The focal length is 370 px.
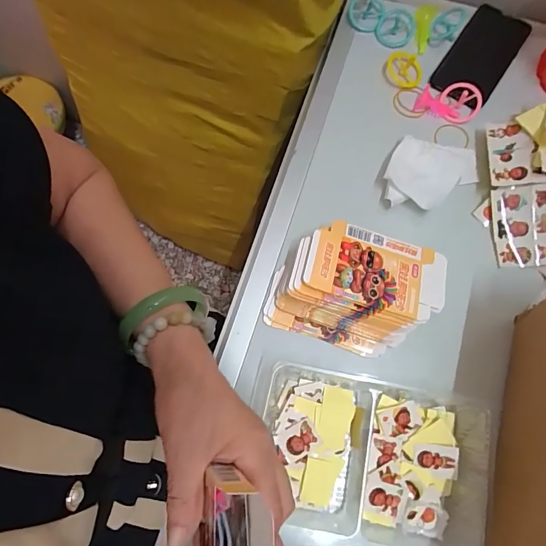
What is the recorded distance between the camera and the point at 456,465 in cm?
34.1

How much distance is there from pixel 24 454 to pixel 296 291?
243mm

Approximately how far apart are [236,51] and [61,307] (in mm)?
461

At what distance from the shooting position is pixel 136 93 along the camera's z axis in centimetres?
70.7

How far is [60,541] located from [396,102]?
0.556 m

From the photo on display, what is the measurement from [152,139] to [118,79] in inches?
4.82

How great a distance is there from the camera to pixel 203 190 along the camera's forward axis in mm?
860

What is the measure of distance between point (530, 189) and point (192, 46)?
49.4 centimetres

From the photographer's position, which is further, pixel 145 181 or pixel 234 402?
pixel 145 181

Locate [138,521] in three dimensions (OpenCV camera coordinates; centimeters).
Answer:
(-11.9, 22.0, 31.5)

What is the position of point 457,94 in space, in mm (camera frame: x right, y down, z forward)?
(235, -226, 488)

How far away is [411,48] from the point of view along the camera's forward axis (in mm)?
508

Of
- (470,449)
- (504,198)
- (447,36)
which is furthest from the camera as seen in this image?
(447,36)

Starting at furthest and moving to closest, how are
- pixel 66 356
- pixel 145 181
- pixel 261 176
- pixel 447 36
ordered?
pixel 145 181 → pixel 261 176 → pixel 447 36 → pixel 66 356

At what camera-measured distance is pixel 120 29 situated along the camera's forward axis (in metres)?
0.601

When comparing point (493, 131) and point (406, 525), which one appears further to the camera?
point (493, 131)

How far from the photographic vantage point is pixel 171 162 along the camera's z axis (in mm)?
825

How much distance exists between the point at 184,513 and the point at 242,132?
1.997 ft

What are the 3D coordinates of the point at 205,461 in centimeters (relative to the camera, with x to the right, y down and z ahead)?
(-4.2, 11.7, 22.4)

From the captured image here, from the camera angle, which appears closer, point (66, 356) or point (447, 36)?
point (66, 356)

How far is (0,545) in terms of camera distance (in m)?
0.178

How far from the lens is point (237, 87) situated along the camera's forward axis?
60.2 cm

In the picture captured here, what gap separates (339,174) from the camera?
1.896ft
